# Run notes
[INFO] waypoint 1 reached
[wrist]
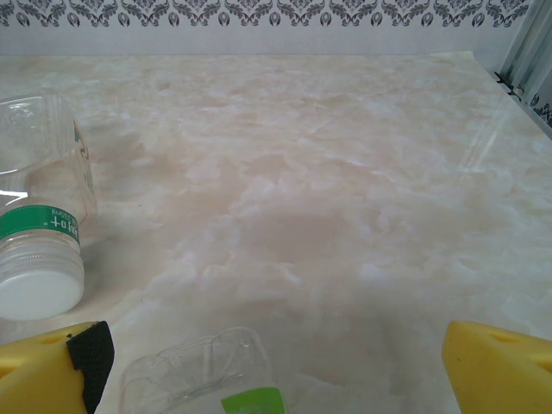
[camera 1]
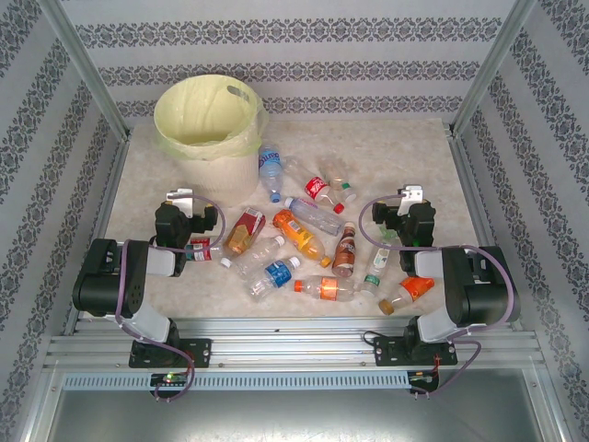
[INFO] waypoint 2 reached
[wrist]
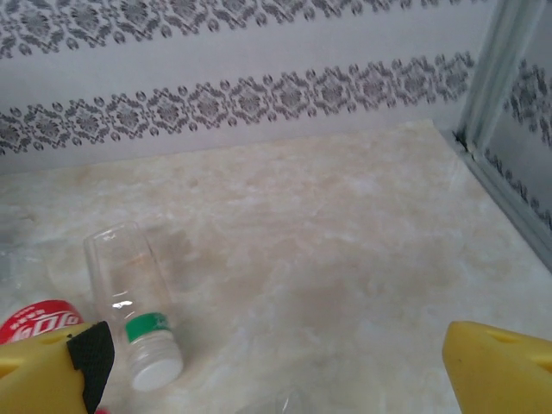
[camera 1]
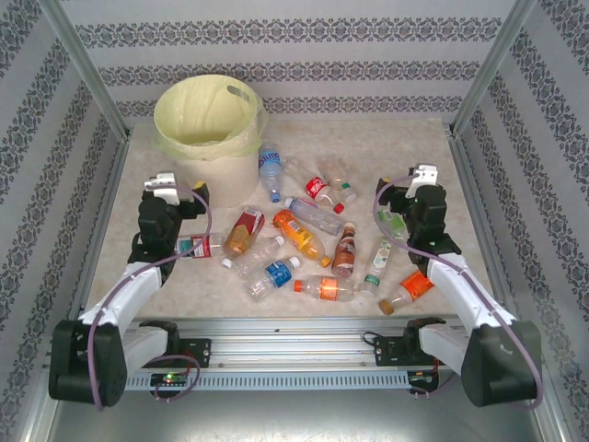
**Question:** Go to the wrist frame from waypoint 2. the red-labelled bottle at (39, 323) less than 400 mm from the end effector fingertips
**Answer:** Yes.

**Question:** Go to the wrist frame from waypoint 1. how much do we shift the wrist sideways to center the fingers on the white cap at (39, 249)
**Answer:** 115 mm left.

